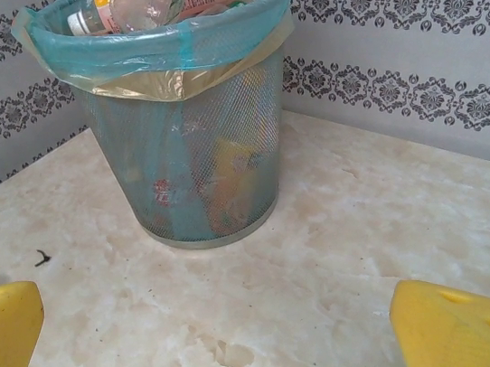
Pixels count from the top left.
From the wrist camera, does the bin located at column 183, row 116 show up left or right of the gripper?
Left.
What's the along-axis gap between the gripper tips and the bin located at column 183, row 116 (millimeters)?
226 millimeters.
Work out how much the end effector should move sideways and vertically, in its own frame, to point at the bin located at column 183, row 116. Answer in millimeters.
Left 27 millimeters, down 23 millimeters.
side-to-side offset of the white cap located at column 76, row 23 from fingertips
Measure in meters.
Left 0.148 meters.
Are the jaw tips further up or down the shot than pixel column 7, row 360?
Up.
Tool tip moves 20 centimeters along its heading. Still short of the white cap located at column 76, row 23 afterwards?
Yep.
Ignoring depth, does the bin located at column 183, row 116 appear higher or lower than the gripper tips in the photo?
Higher.
